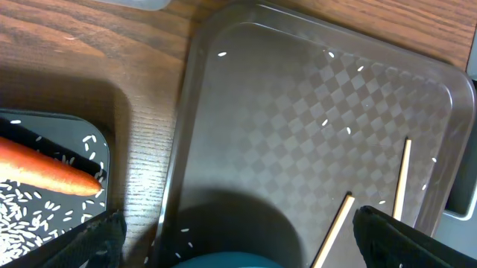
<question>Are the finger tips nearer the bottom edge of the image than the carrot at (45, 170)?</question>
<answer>Yes.</answer>
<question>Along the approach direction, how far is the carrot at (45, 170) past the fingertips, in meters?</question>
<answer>I'd say 0.072 meters.</answer>
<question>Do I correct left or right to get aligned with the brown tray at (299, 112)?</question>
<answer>My answer: right.</answer>
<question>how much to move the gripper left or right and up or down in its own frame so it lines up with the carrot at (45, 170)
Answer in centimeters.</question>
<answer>You'd move 13.9 centimeters left and 2.7 centimeters down.</answer>
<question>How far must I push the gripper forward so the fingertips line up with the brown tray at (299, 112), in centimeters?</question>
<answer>Close to 14.1 centimeters.</answer>
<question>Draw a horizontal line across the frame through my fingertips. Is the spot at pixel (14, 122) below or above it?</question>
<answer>In the frame, the spot at pixel (14, 122) is above the fingertips.</answer>
